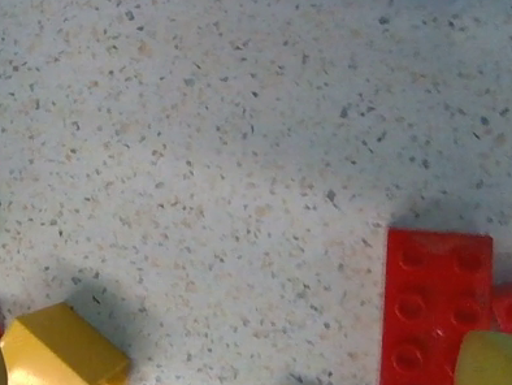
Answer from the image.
### In a pixel editor, which arrow, left or right, would you hold to drag a marker placed on the yellow lego at (65, 370) over to the small red lego at (437, 278)?
Right.

### If the yellow lego at (65, 370) should be pushed away from the small red lego at (437, 278), do the fingers go on its right or left side in the camera image?
Right.

